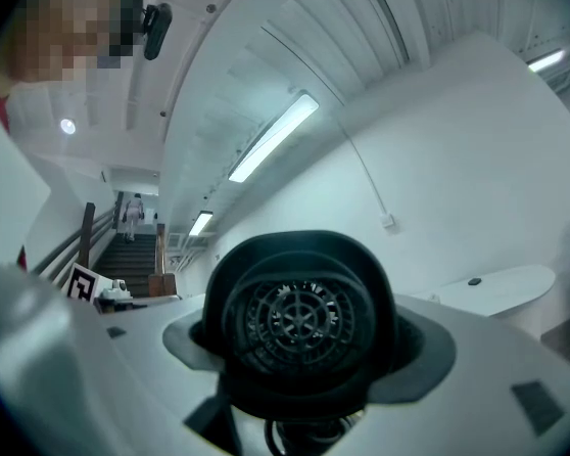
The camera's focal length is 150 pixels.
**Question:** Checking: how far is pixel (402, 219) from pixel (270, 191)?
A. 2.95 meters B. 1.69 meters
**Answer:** B. 1.69 meters

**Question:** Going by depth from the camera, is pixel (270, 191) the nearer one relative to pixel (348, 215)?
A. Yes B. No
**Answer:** B. No

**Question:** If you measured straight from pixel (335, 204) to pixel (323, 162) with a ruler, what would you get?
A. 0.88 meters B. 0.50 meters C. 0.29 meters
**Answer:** B. 0.50 meters

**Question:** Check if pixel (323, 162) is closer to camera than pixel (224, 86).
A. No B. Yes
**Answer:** A. No

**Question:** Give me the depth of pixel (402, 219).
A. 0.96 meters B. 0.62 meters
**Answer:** A. 0.96 meters

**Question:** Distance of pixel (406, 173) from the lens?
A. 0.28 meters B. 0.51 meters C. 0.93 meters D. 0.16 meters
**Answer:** C. 0.93 meters

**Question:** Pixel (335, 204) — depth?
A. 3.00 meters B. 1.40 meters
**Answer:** B. 1.40 meters

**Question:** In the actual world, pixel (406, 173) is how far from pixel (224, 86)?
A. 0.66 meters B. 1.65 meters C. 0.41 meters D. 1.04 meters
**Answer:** B. 1.65 meters

